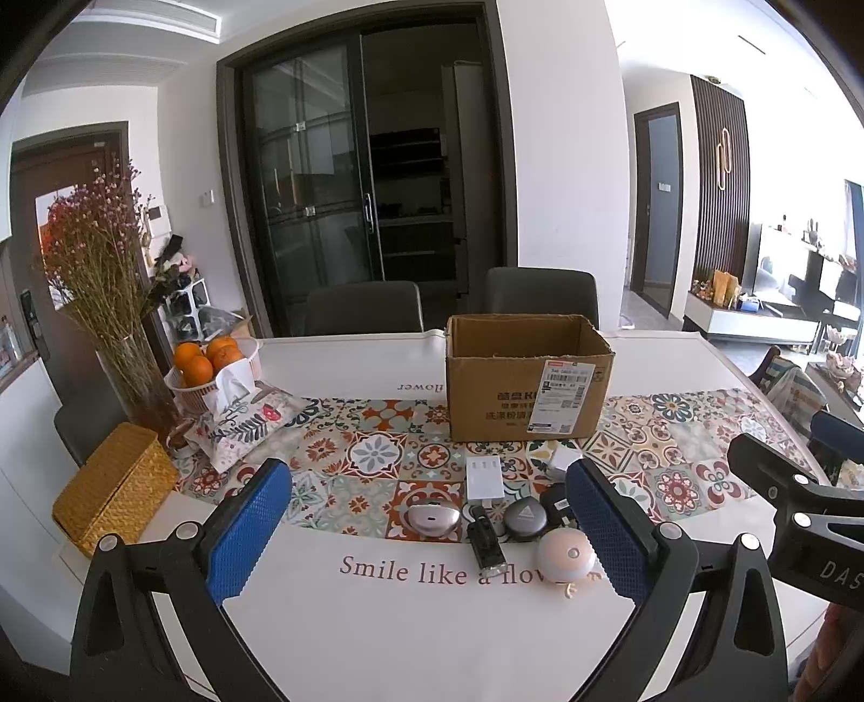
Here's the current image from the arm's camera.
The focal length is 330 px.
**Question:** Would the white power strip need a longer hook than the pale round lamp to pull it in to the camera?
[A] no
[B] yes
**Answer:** B

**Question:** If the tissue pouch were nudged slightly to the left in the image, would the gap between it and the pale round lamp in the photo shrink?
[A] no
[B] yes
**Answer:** A

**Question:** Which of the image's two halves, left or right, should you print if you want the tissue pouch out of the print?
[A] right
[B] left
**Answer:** A

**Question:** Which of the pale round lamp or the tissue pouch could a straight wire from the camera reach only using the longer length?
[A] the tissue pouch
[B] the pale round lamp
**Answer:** A

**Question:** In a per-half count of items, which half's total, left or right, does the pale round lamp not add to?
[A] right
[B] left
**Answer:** B

